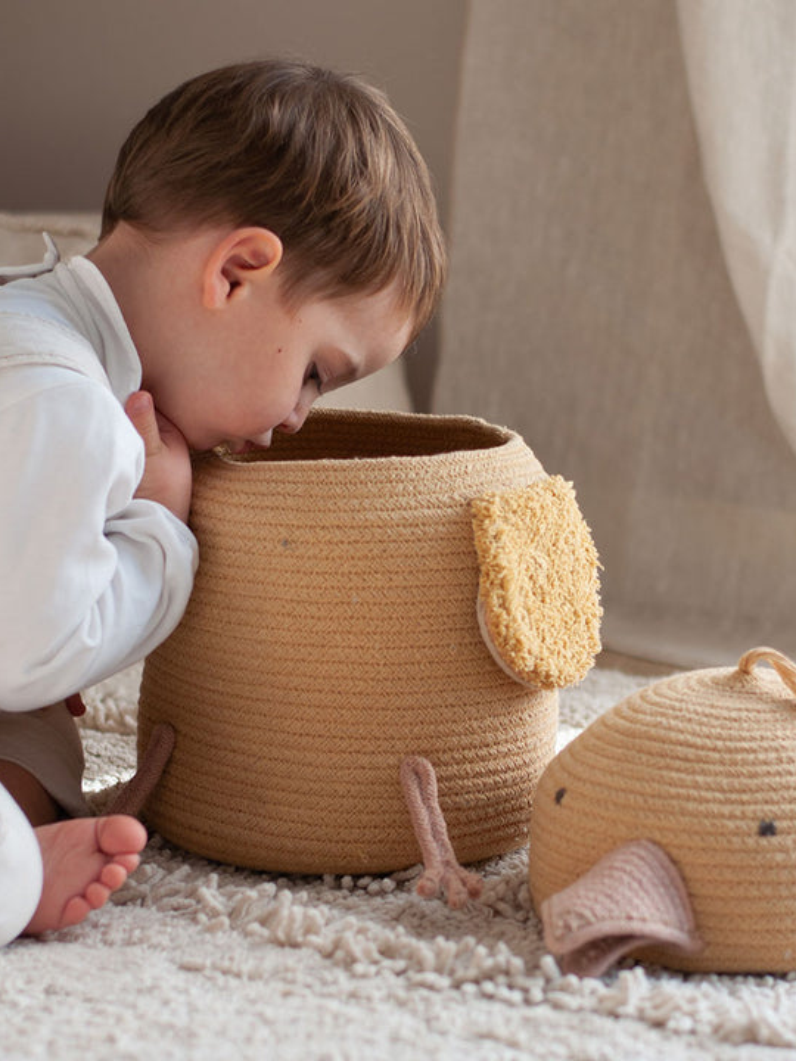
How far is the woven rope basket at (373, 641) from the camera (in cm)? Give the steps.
Edge pixels: (347, 412), (347, 874)
Physical size ≈ 26.1 cm
Size in the image = 874 - 412 = 462 px
Focal length ≈ 2600 px
Depth = focal length × physical size / size in the image = 2600 × 26.1 / 462 = 146.9 cm
